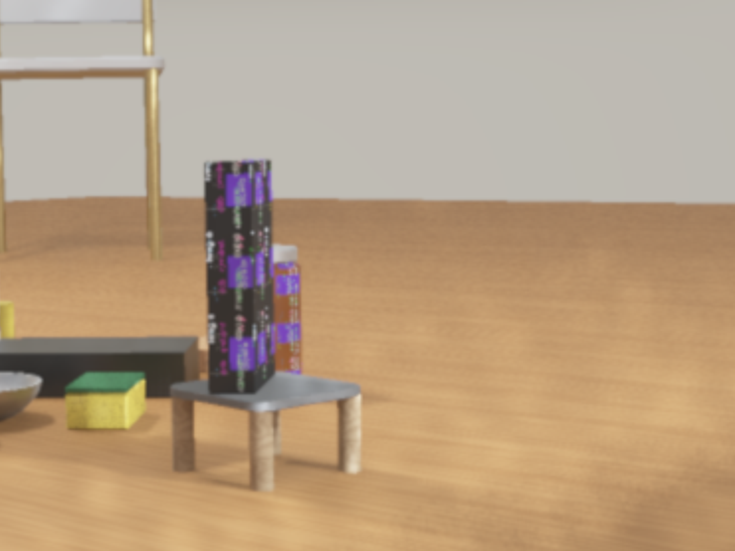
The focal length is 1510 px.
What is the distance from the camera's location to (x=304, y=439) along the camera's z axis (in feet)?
4.418

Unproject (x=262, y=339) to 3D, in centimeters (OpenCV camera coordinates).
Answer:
(-8.4, 5.1, 120.2)

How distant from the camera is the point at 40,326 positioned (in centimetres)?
219.7

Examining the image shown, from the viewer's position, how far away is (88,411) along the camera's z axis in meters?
1.389

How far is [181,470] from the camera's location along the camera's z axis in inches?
47.70

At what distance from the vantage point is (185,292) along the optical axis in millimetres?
2675

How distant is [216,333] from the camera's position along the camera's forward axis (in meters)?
1.166

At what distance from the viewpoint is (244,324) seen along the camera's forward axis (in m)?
1.163

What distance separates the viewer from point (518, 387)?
162.0 centimetres

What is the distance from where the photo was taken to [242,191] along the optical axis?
115.4 cm
